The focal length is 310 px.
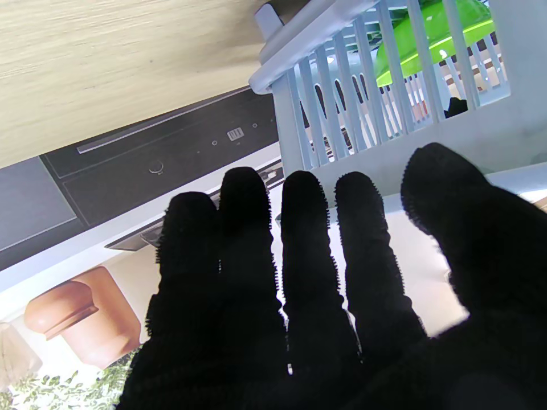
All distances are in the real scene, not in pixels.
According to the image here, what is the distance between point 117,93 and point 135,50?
0.09 meters

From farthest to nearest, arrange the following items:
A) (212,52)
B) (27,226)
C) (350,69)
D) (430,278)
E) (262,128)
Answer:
(430,278)
(262,128)
(27,226)
(212,52)
(350,69)

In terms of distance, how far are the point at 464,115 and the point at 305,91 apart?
0.14 m

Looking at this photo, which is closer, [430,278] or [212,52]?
[212,52]

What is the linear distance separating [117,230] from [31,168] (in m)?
0.13

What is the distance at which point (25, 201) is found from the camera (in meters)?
0.45

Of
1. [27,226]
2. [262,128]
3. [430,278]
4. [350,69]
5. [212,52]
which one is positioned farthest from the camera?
[430,278]

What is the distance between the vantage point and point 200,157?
1.720 feet

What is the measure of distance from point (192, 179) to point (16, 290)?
0.881ft

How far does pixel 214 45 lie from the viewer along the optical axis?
325 millimetres

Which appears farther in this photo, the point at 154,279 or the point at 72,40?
the point at 154,279

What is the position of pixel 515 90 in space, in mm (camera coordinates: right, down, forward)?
(118, -56, 140)

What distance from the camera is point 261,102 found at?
55.3 centimetres

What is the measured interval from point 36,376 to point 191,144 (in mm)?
373

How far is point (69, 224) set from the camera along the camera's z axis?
46.9cm

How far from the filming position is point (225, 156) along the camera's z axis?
0.54m

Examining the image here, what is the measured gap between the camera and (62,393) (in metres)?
0.45

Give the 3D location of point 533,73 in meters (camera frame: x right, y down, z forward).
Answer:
(0.122, -0.062, 0.134)

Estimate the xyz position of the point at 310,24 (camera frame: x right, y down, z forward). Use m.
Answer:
(0.027, -0.131, 0.223)

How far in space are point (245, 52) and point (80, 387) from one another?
0.50m

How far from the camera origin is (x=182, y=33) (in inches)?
10.92

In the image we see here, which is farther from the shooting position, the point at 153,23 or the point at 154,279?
the point at 154,279

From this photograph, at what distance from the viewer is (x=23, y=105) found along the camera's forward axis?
28.8 centimetres
